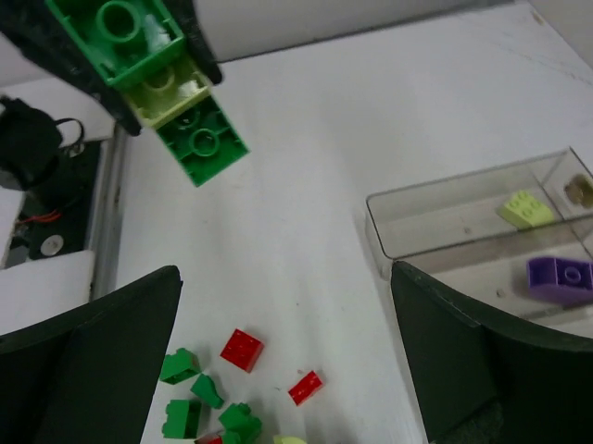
Query: To nest the green lego at (180, 365) onto the pale yellow-green lego at (523, 212), which horizontal direction must the green lego at (180, 365) move as the camera sees it: right or left?
Result: Right
Query: Does a push to the right in the image carry the green lego at (180, 365) toward or away from the pale yellow-green lego at (523, 212)?
Result: Toward
Query: Suppose you list the objects from nearest to farthest relative to the camera. Is the green lego at (180, 365) listed later than the green brick at (200, 138)?
Result: Yes
Query: By the rule that equal-sized things look smaller with distance, which of two equal-sized objects at these positions would seem largest, the green lego at (180, 365) or the green brick at (200, 138)?
Result: The green brick
Query: If objects were handed over in order from the top of the image to the bottom, which of the green lego at (180, 365) or the pale yellow-green lego at (523, 212) would be handed over last?
Result: The green lego
